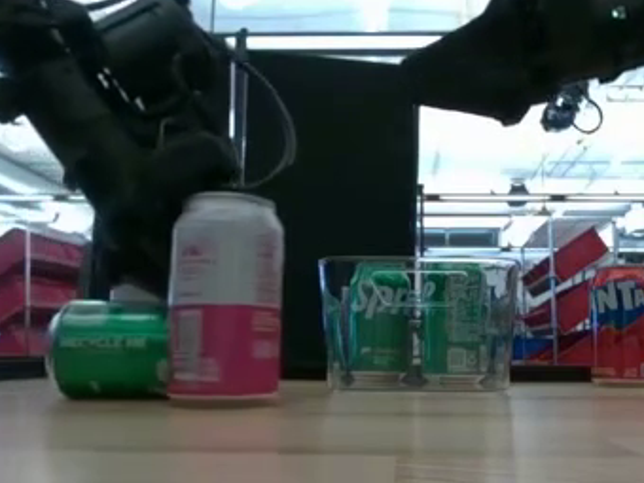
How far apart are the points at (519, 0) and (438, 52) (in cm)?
5.5
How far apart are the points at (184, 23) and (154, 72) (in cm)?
4.1
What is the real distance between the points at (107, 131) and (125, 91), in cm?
4.0
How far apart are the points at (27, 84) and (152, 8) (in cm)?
10.3
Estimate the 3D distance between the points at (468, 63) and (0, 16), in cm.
30.2
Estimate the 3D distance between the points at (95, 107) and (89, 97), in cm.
0.8
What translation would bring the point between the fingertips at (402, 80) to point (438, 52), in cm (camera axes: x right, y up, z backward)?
2.2, 0.7, 3.2
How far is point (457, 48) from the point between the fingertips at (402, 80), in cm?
4.9
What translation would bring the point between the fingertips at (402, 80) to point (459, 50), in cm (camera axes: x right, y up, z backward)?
3.4, 0.7, 3.5
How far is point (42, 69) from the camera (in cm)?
40.9
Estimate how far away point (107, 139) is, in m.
0.41
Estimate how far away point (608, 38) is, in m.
0.38
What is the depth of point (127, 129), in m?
0.43
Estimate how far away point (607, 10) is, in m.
0.38
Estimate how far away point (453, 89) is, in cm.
43.4
